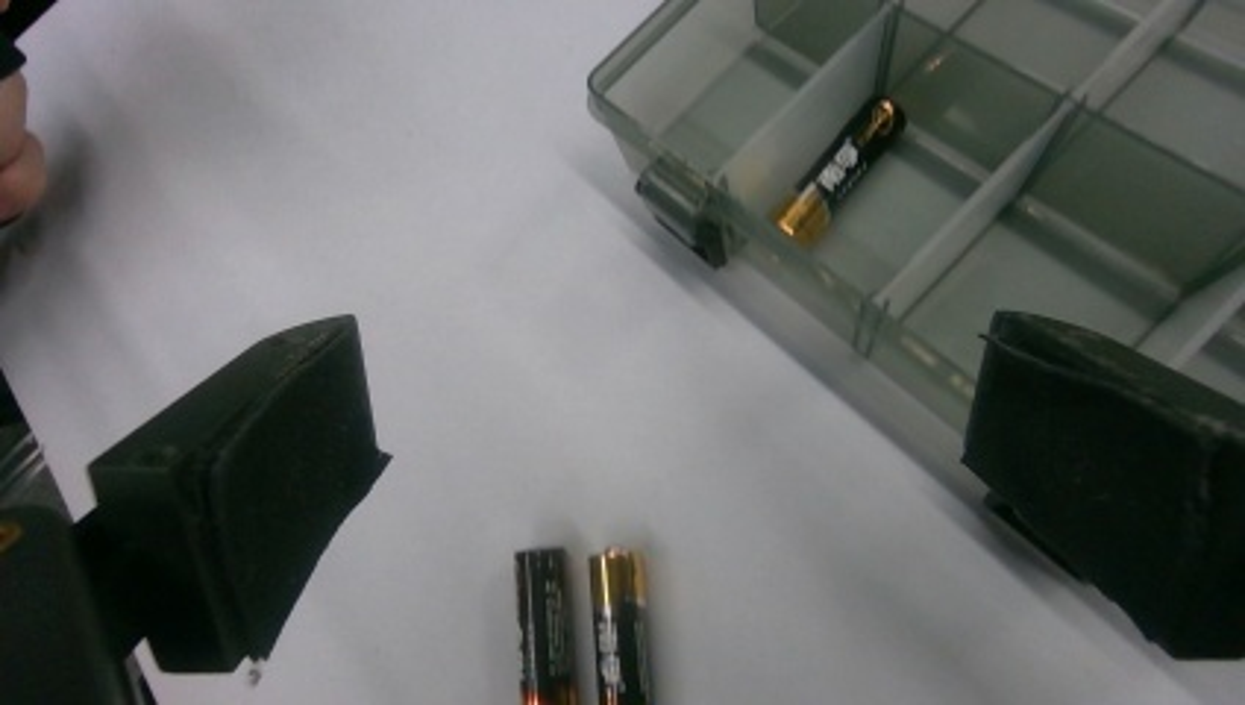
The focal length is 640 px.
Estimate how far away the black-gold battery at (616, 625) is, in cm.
15.4
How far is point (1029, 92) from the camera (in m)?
0.144
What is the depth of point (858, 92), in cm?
17.3
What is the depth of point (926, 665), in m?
0.149
